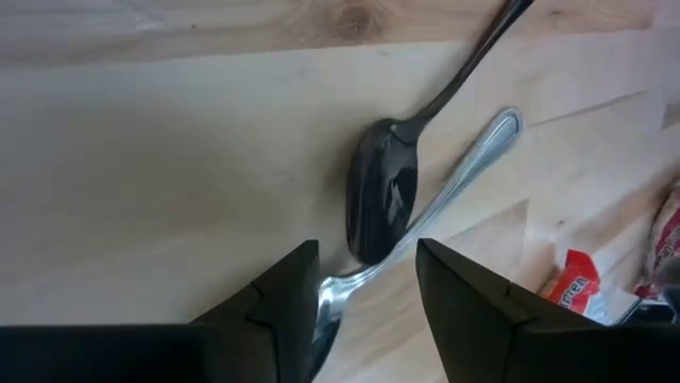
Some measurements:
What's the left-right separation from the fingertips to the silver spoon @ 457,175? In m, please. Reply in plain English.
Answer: Best guess: 0.041m right.
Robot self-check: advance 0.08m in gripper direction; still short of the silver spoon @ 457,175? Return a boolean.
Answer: false
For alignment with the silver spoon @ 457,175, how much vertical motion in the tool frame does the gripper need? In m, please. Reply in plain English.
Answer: Jog 0.011m up.
